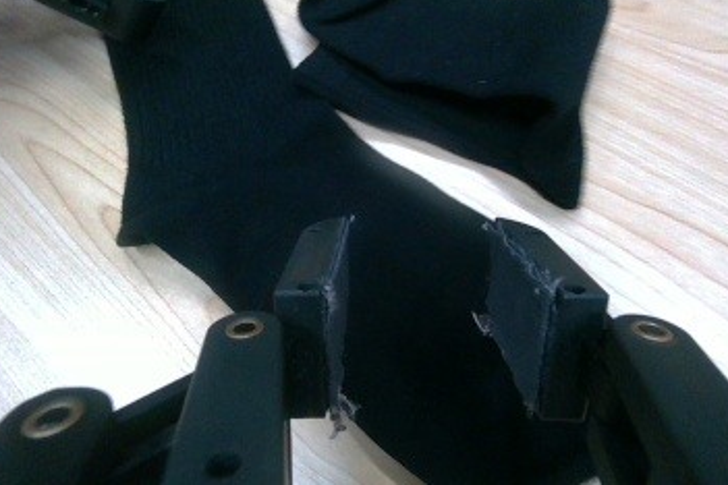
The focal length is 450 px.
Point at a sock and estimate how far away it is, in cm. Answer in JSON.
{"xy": [453, 65], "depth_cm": 17.8}
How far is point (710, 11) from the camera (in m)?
0.207
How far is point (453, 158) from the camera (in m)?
0.175
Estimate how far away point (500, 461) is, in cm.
10.6
